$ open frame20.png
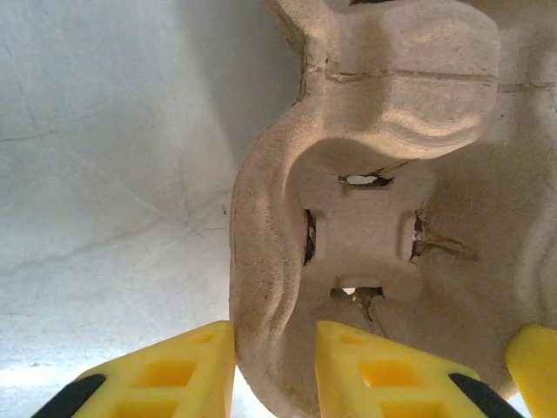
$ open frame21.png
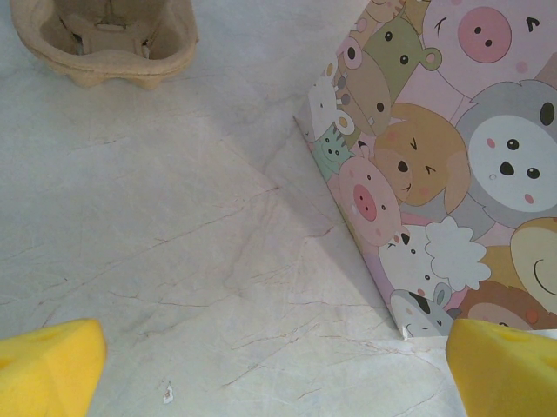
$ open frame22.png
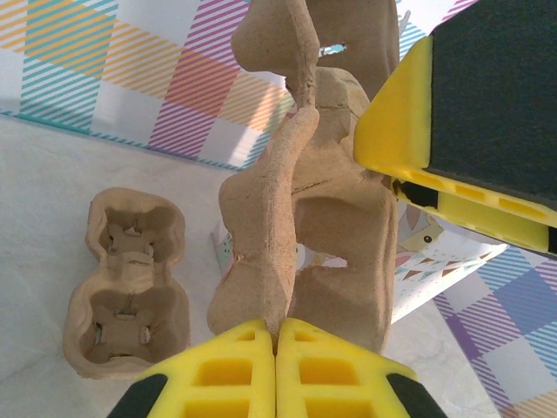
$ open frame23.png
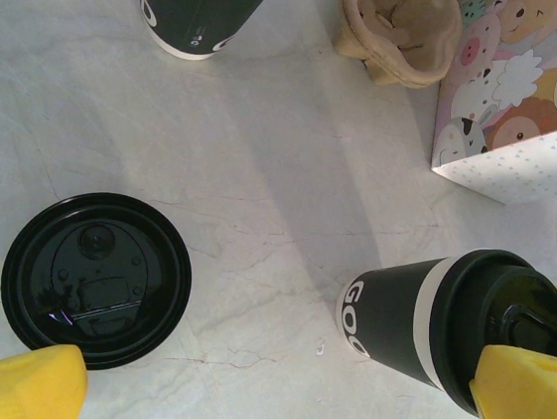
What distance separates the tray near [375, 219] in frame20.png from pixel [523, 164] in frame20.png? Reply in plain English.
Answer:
About 2.1 inches apart.
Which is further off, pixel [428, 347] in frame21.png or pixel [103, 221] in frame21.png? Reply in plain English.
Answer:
That's pixel [428, 347] in frame21.png.
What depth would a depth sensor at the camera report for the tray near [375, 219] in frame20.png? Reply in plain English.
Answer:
That's 5.6 inches.
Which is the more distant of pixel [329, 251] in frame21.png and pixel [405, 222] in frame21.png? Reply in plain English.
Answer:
My answer is pixel [329, 251] in frame21.png.
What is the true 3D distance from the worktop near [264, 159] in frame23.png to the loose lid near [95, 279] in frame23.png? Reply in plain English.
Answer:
Close to 5.5 inches.
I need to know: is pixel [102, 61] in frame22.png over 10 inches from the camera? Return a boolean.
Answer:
true
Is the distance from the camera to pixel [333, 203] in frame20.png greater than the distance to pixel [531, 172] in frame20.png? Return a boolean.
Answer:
true
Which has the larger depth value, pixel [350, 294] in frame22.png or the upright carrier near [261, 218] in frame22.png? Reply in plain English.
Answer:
Pixel [350, 294] in frame22.png, it's more distant.
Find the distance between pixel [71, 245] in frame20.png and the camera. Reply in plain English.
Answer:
4.3 inches from the camera.
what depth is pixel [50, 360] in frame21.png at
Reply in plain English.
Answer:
Pixel [50, 360] in frame21.png sits about 2.8 inches away.
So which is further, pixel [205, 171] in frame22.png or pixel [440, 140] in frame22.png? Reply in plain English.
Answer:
Pixel [205, 171] in frame22.png is further away.
